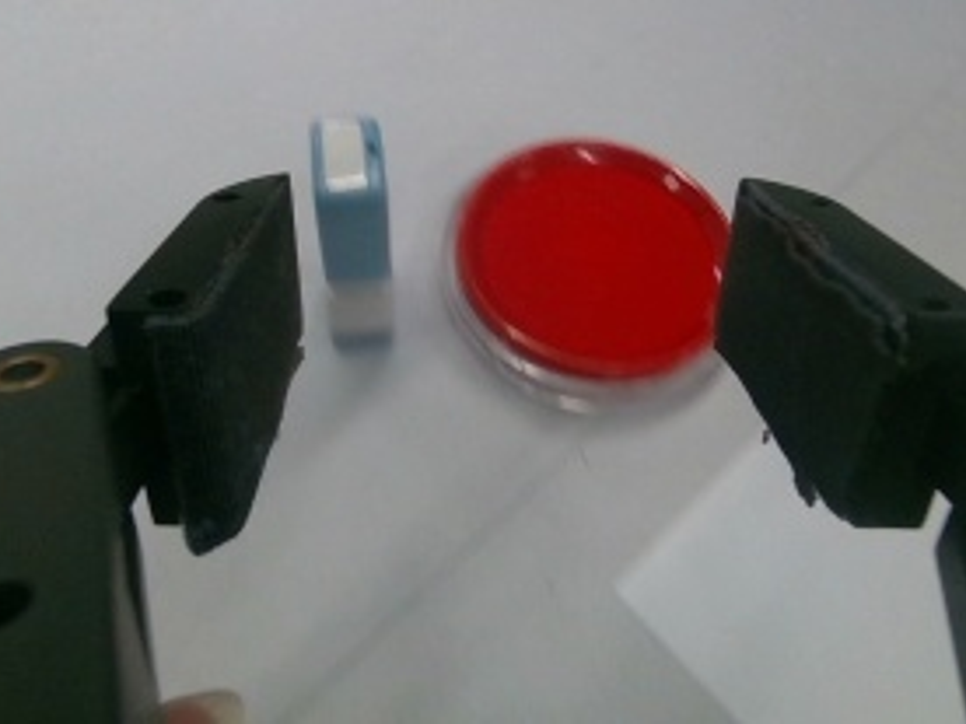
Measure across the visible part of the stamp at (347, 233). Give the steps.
True size ~ 1.5 cm
Endpoints: (319, 235), (385, 231)
Size in pixels = sqrt((385 - 319)**2 + (235 - 231)**2) = 66 px
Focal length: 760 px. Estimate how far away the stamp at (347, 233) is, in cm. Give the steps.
Distance from the camera = focal length * true size / size in pixels = 760 * 1.5 / 66 = 17.3 cm
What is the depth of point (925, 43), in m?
0.276
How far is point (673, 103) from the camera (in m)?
0.249
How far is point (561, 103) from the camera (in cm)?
24.6
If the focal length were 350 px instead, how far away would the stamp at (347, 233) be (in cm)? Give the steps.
Distance from the camera = focal length * true size / size in pixels = 350 * 1.5 / 66 = 8.0 cm
